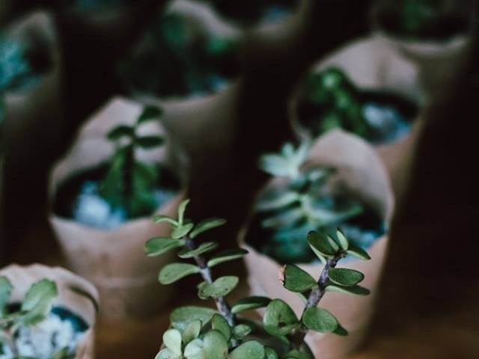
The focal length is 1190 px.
Operator: Judging by the image, how wide do you think the plant stem located at (316, 297) is in millimetres? Number only.
Robot: 4
Operator: Measured side to side, is the young shoot located at (132, 170) larger than 32 mm?
Robot: Nope.
Operator: Tell me how wide the kraft paper wrapper located at (124, 241) is. [millimetres] Number only.
Robot: 53
Operator: Teleop here, how wide is the potted succulent located at (117, 205) so I can set the jaws in millimetres? Number only.
Robot: 55
Operator: What's the physical length of the kraft paper wrapper located at (124, 241) in millimetres? Number only.
Robot: 94
Operator: Do you think the potted succulent located at (117, 205) or the plant stem located at (316, 297) is closer to the camera?
Robot: plant stem
